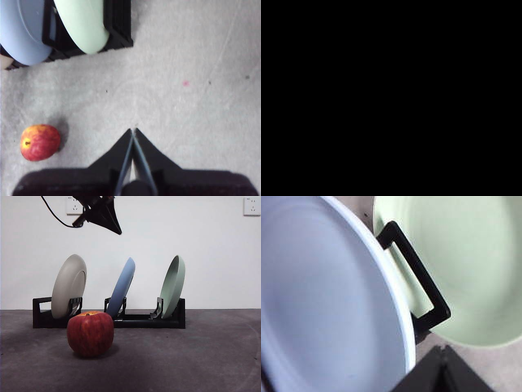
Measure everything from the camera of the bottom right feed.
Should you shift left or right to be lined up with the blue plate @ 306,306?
The blue plate @ 306,306? left.
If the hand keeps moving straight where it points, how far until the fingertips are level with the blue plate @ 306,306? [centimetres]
Approx. 14.9 centimetres.
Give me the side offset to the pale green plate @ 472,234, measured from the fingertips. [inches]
1.1 inches right.
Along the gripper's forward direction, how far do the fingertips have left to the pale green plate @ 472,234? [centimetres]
Around 22.2 centimetres to go.
